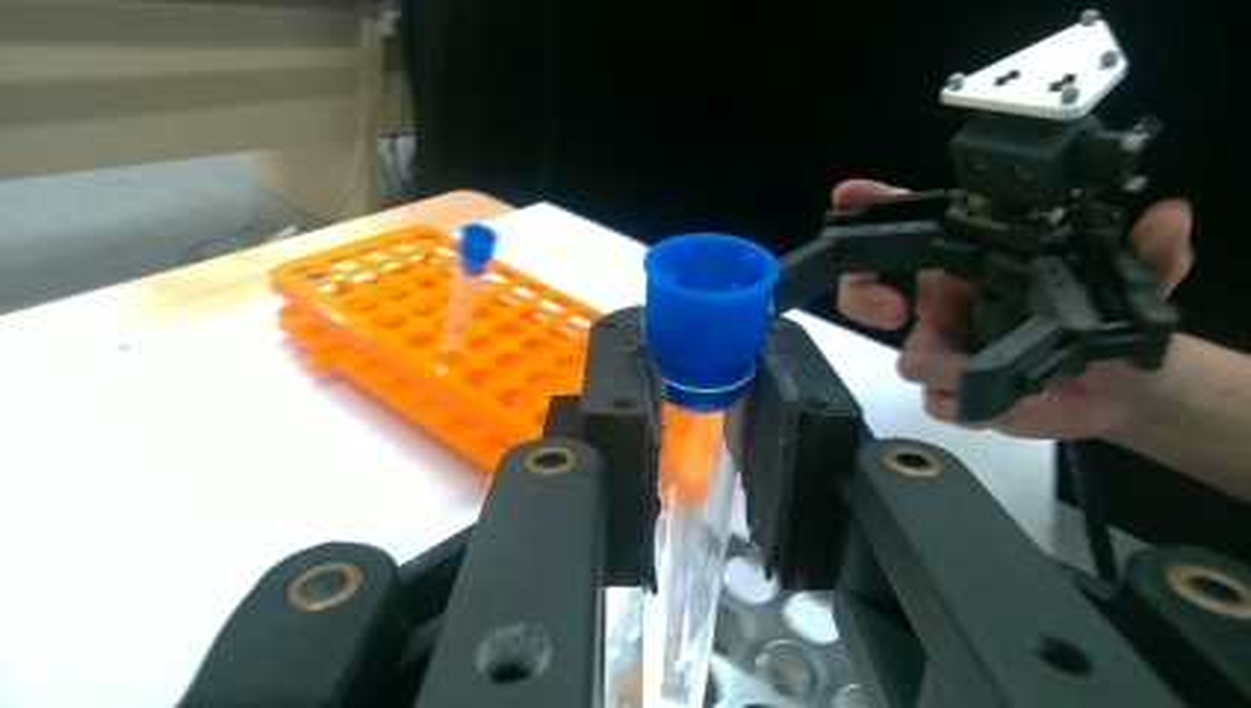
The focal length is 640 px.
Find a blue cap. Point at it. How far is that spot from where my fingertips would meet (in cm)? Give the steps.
Where the fingertips would meet: pixel (680, 396), depth ≈ 11.4 cm
Blue cap: pixel (709, 269), depth ≈ 9.3 cm
Forward = object depth − fingertip depth = 9.3 − 11.4 = -2.1 cm
Right of the fingertips ≈ 0.3 cm
Down from the fingertips ≈ -2.0 cm
Distance = √(forward² + right² + down²) = √((-2.1)² + 0.3² + (-2.0)²) = 2.9 cm
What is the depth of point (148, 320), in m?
0.413
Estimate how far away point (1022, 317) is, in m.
0.266
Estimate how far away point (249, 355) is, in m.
0.376
